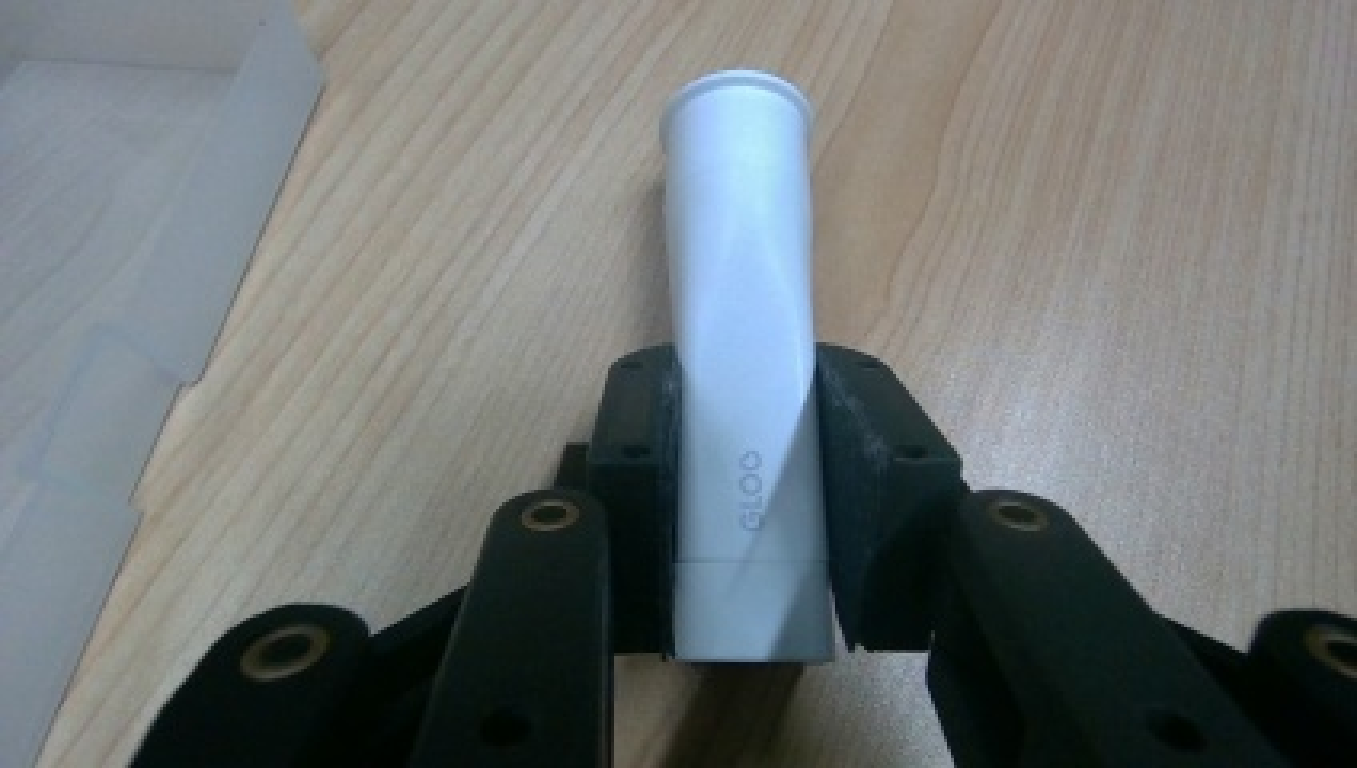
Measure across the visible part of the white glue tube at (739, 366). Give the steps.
Physical size: about 1.8 cm
Opposite edges: (681, 368), (815, 365)
Size in pixels = sqrt((815 - 681)^2 + (368 - 365)^2) = 134 px
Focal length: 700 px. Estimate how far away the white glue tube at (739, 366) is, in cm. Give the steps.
Depth = focal length * physical size / size in pixels = 700 * 1.8 / 134 = 9.4 cm
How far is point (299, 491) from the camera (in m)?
0.11
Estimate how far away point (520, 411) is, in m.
0.12
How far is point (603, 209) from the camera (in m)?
0.13
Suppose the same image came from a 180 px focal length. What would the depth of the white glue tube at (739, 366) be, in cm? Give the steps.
Depth = focal length * physical size / size in pixels = 180 * 1.8 / 134 = 2.4 cm
